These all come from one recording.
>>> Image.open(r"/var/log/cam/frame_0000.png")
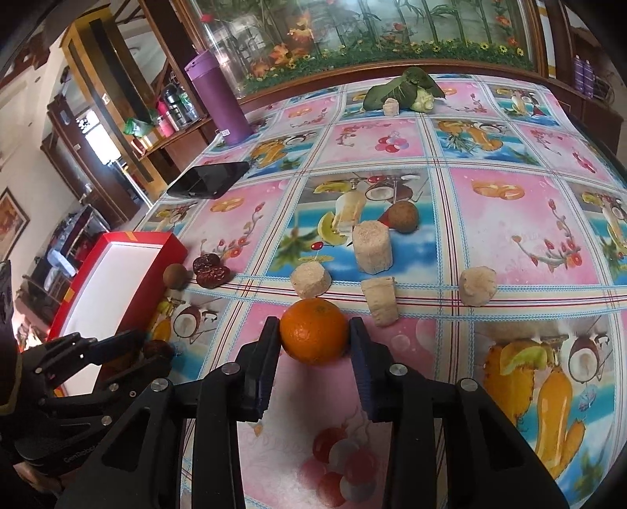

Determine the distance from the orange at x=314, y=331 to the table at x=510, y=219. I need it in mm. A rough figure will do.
167 mm

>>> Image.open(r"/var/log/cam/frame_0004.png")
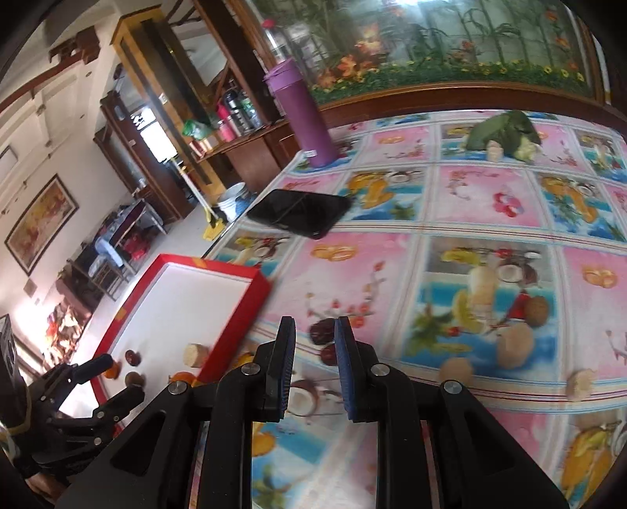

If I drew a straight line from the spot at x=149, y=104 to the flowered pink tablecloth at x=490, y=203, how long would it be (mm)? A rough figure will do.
2565 mm

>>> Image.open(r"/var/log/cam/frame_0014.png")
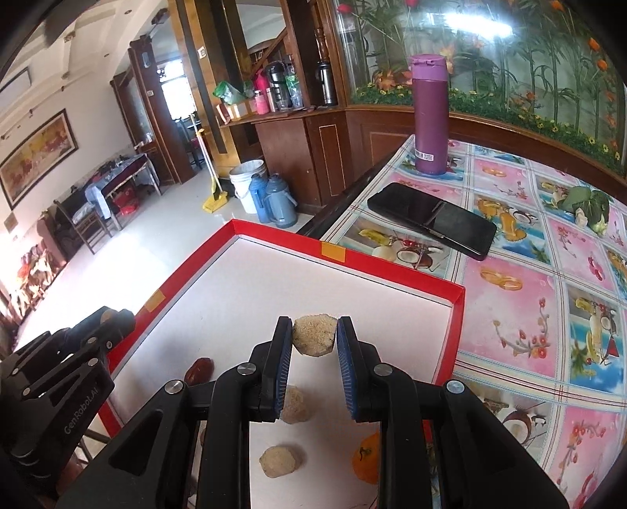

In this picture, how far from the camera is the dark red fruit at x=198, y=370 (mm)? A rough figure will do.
159 mm

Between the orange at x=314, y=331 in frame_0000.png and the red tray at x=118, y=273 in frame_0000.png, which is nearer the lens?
the orange

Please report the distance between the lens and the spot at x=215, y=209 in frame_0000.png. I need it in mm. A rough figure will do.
277 mm

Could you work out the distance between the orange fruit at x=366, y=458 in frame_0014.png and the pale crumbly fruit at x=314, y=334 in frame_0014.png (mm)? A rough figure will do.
81 mm

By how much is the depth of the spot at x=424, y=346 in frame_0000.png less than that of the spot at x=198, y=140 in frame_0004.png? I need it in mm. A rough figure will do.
1516 mm

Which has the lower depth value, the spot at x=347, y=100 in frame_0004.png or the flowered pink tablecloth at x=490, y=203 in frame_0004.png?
the flowered pink tablecloth at x=490, y=203 in frame_0004.png

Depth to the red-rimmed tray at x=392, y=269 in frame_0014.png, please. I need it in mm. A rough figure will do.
199 mm

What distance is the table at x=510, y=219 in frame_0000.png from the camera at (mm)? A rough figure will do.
136 mm

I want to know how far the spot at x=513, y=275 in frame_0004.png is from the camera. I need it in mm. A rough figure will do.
148 mm

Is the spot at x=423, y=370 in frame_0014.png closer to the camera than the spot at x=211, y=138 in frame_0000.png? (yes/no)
yes

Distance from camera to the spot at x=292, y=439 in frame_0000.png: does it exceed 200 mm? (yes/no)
no

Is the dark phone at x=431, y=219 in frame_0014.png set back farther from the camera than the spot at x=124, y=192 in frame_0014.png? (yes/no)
no

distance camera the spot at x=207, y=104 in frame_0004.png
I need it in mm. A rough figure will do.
1659 mm

